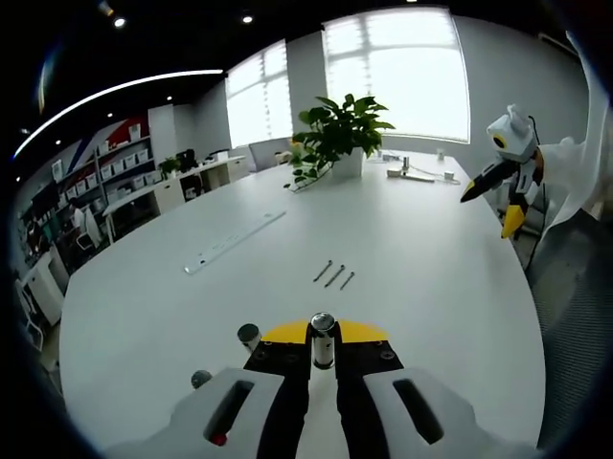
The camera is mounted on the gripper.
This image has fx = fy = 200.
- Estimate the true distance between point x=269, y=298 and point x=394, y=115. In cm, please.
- 245.4 centimeters
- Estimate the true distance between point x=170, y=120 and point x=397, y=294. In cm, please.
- 576.5 centimeters
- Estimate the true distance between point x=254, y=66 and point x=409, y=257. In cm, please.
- 405.0 centimeters
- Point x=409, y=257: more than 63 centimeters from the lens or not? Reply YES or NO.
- NO
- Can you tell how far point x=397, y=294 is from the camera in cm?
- 25.1 centimeters
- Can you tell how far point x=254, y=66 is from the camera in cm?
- 260.1 centimeters
